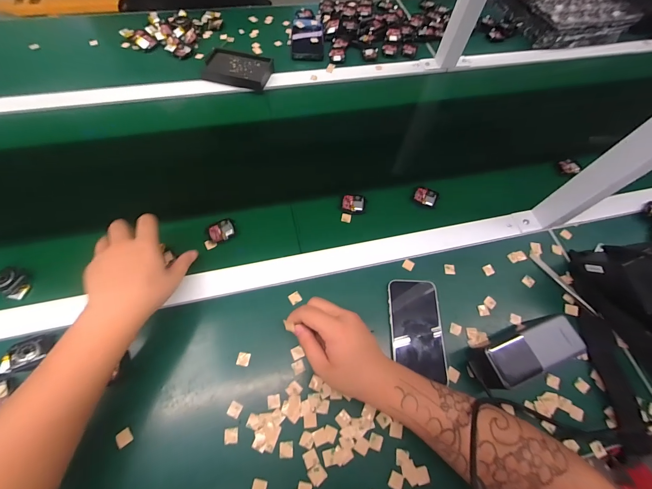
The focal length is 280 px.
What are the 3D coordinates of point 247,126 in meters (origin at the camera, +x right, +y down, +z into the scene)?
(-0.278, -0.417, 0.996)

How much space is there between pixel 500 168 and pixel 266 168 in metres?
0.78

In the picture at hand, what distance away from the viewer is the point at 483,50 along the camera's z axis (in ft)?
2.58

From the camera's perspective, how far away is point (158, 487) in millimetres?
309

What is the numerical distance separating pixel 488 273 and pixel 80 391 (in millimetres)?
539

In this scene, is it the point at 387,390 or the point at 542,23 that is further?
the point at 542,23

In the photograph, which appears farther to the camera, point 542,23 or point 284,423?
point 542,23

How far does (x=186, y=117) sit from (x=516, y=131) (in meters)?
0.67

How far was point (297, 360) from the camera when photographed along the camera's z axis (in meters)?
0.38

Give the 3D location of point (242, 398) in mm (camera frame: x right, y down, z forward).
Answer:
(-105, 195, 356)

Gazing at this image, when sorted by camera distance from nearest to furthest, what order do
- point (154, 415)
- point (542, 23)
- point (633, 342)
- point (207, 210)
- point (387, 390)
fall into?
point (387, 390) → point (154, 415) → point (633, 342) → point (542, 23) → point (207, 210)

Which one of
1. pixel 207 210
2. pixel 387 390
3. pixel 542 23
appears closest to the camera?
pixel 387 390

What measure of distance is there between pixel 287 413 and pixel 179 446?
0.13 meters

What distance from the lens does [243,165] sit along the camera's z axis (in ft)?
3.46

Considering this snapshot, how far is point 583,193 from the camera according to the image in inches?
16.98

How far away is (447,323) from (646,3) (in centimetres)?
135.8

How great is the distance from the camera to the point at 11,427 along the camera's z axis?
0.23 m

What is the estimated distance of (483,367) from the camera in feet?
1.26

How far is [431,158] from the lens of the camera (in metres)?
0.80

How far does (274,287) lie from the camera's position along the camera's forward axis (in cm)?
42.2

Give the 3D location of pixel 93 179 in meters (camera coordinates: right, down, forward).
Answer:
(-0.653, -0.182, 0.793)

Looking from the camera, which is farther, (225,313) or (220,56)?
(220,56)

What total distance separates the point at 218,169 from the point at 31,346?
2.566ft
